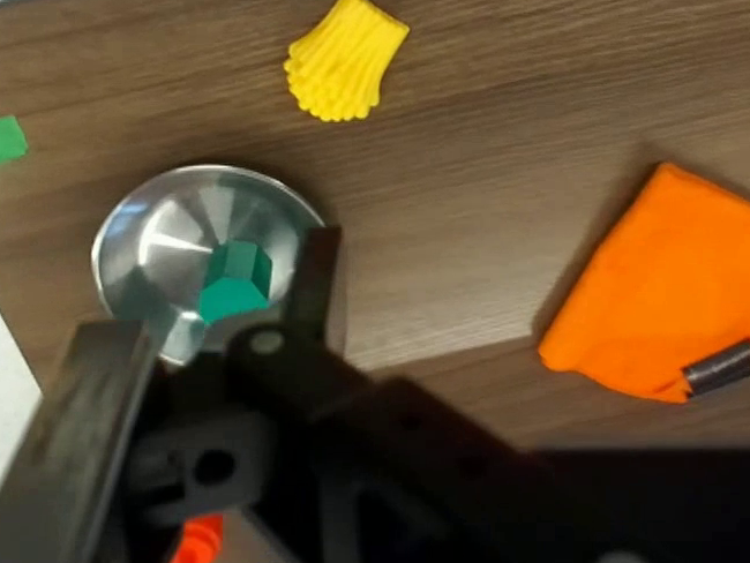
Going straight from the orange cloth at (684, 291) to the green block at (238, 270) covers 10.9in.
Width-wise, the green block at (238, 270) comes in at 1.4in.
